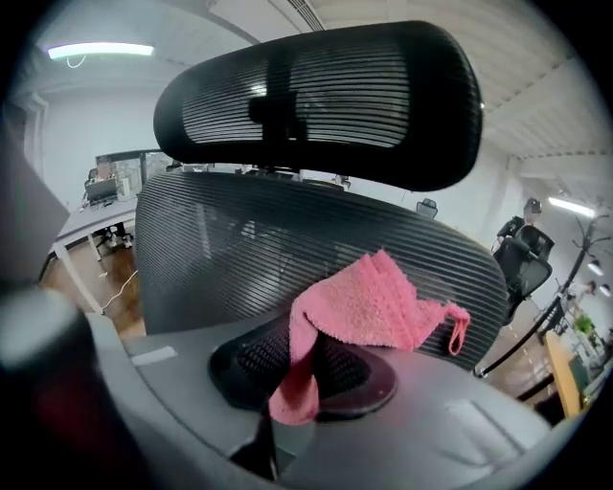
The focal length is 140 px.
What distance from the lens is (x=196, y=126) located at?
0.130 m

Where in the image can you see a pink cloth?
[374,306]

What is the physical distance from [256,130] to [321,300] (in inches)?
6.70

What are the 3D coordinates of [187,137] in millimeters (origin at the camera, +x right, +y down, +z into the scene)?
(-163, -142, 137)

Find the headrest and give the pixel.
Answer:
(326, 97)

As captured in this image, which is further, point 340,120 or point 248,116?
point 248,116

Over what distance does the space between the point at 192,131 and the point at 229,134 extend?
0.209 feet

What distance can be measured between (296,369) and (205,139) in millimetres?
265

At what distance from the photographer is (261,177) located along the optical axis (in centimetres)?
11.4

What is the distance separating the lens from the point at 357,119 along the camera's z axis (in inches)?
3.28

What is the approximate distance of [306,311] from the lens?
0.268 ft

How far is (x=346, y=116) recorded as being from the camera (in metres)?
0.086

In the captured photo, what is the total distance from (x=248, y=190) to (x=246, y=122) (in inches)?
3.33

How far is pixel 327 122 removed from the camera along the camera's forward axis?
97mm

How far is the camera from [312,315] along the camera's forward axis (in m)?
0.080

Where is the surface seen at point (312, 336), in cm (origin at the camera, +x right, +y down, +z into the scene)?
(0.4, 6.1, 8.2)

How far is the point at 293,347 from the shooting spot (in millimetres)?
82
